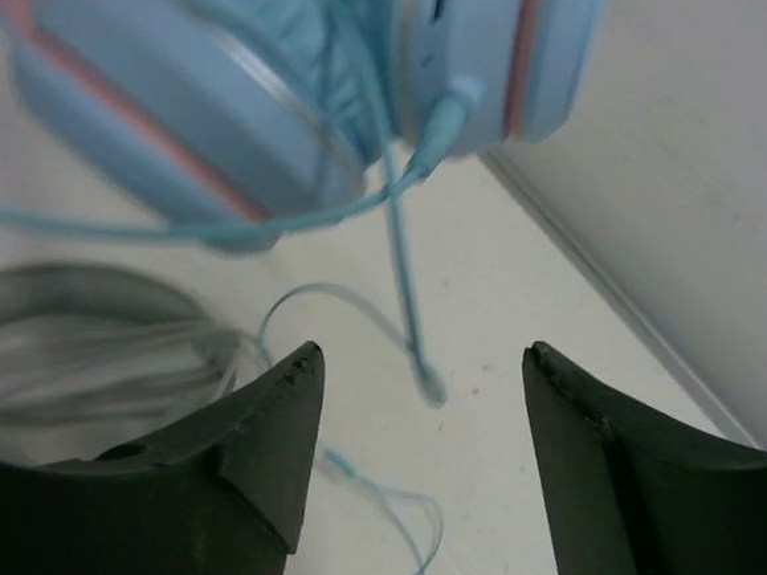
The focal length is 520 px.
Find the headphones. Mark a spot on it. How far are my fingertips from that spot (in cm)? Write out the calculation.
Where the fingertips would meet: pixel (423, 357), depth ≈ 14.9 cm
Headphones: pixel (199, 73), depth ≈ 9.0 cm
Forward = object depth − fingertip depth = 9.0 − 14.9 = -5.9 cm
Right of the fingertips ≈ -3.8 cm
Down from the fingertips ≈ -5.8 cm
Distance = √(forward² + right² + down²) = √((-5.9)² + (-3.8)² + (-5.8)²) = 9.1 cm
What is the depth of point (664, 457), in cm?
6.8
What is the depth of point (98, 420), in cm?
30.8
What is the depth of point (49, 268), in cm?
31.8
